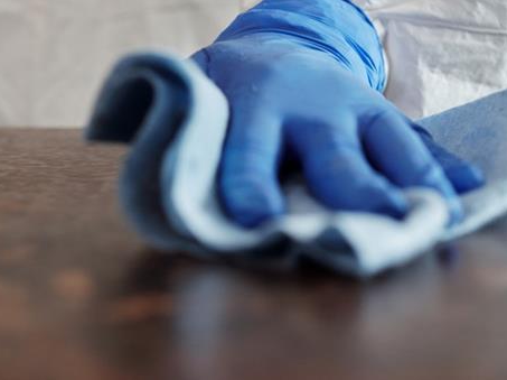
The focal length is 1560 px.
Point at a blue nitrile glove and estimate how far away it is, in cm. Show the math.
Position in the image: (318, 111)
Edge pixels: (229, 26), (458, 214)
Apparent size = √((458 − 229)² + (214 − 26)²) = 296 px
True size ≈ 17.8 cm
Depth = focal length × true size / apparent size = 1560 × 17.8 / 296 = 93.8 cm
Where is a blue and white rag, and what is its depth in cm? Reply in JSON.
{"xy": [308, 228], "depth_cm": 79.3}
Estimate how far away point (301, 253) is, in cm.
81.8
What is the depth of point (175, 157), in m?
0.833
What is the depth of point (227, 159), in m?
0.881
